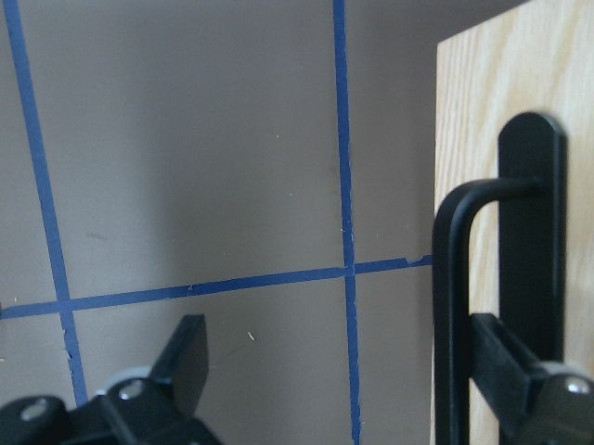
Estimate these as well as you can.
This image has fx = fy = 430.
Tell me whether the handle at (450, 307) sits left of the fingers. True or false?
False
